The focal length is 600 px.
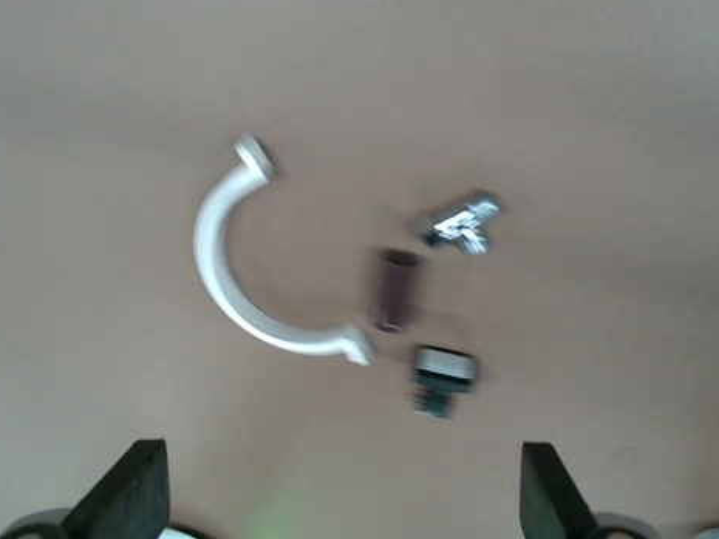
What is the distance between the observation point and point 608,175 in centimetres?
41.4

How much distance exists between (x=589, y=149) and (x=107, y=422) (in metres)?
0.51

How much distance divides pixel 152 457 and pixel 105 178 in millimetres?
394

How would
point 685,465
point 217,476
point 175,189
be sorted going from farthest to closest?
point 217,476 > point 685,465 > point 175,189

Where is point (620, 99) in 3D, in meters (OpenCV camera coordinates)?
(0.176, -0.114, 0.392)

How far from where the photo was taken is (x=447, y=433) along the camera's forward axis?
53.7cm

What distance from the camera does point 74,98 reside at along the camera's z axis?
18.13 inches

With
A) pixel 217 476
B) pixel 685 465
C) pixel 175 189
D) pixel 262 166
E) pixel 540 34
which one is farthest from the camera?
pixel 217 476

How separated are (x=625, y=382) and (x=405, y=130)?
0.27 meters

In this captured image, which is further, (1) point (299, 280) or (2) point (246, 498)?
(2) point (246, 498)

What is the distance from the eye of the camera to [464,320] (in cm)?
48.5

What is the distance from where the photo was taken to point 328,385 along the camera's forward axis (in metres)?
0.54

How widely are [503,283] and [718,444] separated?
23.6 cm

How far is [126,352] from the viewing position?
1.843ft

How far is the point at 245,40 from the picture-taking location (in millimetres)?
419

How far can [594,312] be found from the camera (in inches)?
18.20

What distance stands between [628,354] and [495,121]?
0.716 ft

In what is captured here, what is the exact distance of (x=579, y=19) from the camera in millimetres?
375

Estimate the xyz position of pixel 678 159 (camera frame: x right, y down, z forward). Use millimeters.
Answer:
(220, -76, 401)

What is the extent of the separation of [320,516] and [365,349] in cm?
21.4

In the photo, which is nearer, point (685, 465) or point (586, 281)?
point (586, 281)

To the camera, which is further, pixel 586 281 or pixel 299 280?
pixel 299 280

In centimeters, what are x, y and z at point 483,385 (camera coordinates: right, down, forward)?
(10.5, 9.8, 50.9)
